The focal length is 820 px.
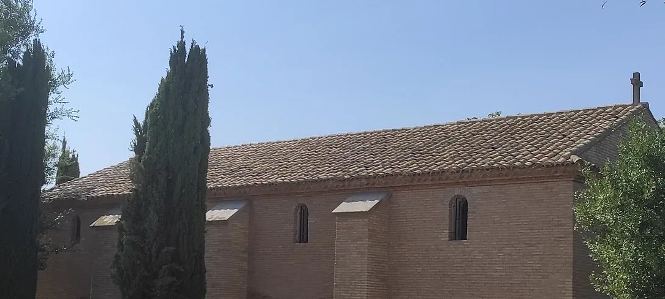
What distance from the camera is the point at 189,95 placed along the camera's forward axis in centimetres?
1941

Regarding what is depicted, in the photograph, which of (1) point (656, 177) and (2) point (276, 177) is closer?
(1) point (656, 177)

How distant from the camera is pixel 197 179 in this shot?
1921 centimetres

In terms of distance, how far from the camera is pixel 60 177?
32638mm

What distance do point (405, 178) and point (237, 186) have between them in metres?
5.36

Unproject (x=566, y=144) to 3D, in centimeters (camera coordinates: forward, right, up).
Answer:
(1821, 518, 9)

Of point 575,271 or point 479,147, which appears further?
point 479,147

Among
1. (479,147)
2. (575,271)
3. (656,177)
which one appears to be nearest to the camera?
(656,177)

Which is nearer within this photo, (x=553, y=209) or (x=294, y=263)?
(x=553, y=209)

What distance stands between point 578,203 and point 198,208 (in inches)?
337

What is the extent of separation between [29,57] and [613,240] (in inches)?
678

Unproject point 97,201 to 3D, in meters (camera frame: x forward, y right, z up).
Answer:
(26.57, -7.60, -1.69)

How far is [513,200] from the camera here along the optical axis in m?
17.9

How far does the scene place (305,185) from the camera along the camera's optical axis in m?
21.3

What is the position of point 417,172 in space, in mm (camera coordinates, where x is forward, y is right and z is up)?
(19281, 1984, -546)

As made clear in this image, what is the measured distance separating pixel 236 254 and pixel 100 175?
32.4ft

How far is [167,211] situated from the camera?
1882 centimetres

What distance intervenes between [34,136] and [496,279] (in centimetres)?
1352

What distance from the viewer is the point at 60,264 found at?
2737cm

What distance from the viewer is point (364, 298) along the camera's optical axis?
19059 mm

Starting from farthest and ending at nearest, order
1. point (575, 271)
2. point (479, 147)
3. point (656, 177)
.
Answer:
point (479, 147) > point (575, 271) > point (656, 177)

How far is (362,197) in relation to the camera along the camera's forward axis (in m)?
20.2

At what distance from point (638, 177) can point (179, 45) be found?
11.0 meters
